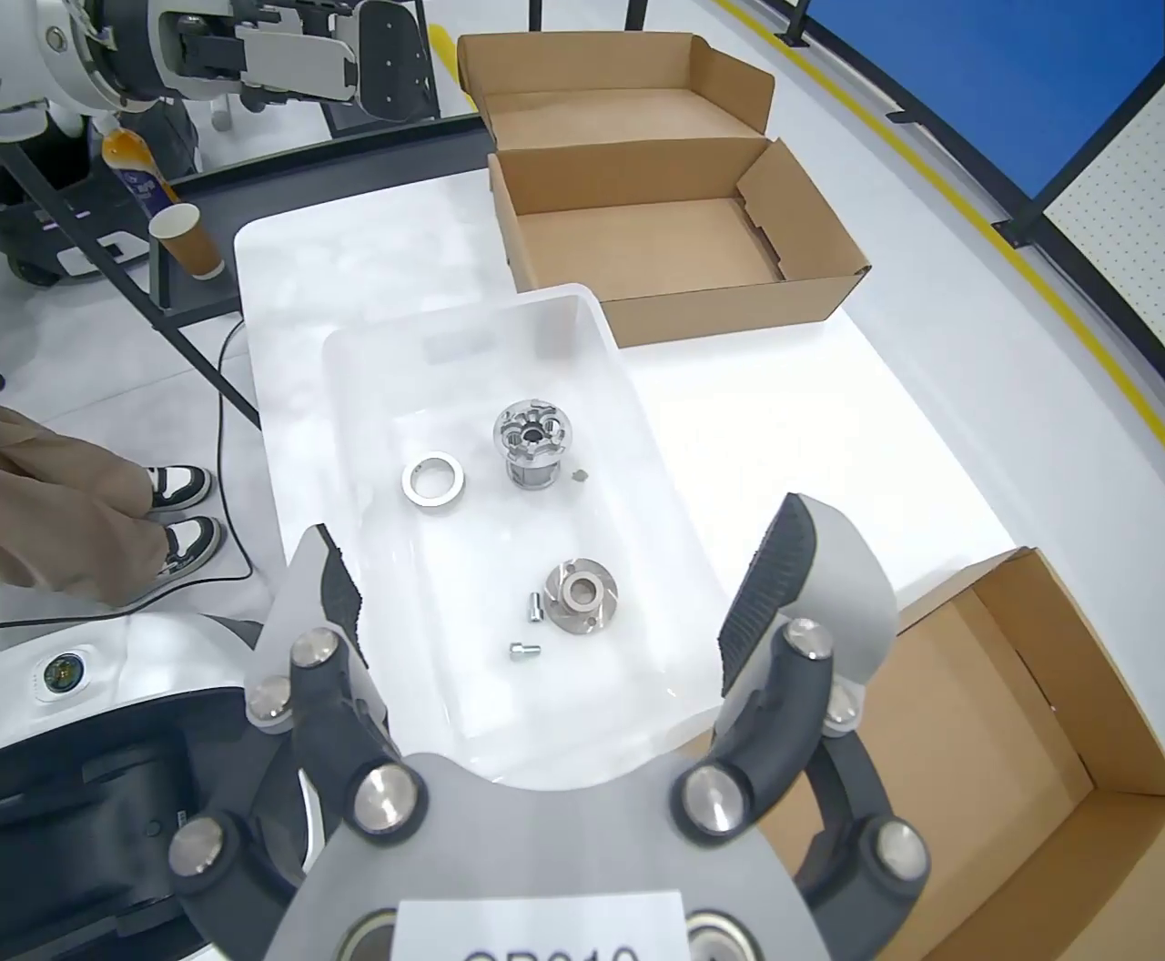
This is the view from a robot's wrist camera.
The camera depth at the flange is thirty-two centimetres.
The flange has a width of six centimetres.
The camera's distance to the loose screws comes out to thirty-one centimetres.
